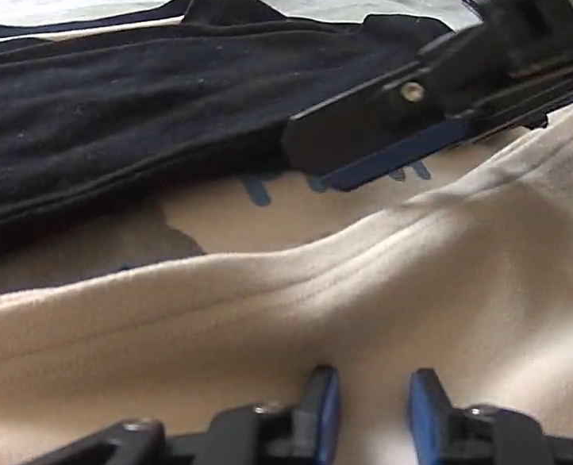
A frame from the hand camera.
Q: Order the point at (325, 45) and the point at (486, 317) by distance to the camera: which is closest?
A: The point at (486, 317).
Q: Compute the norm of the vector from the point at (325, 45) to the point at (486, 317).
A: 19.2 cm.
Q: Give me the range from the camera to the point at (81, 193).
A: 18.0 cm.
